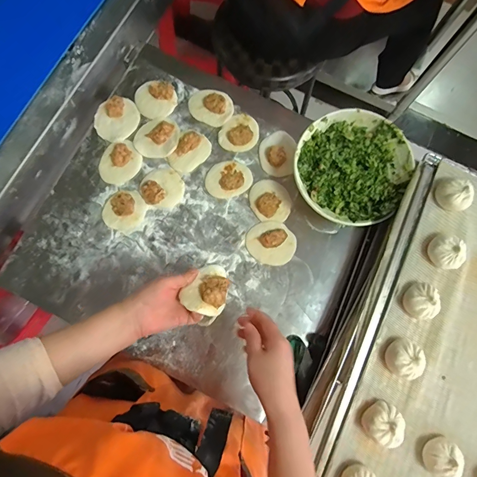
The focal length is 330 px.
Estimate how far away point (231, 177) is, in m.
0.66
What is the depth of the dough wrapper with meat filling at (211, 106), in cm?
69.3
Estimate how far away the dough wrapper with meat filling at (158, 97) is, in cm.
69.4
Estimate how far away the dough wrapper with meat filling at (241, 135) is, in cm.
68.8
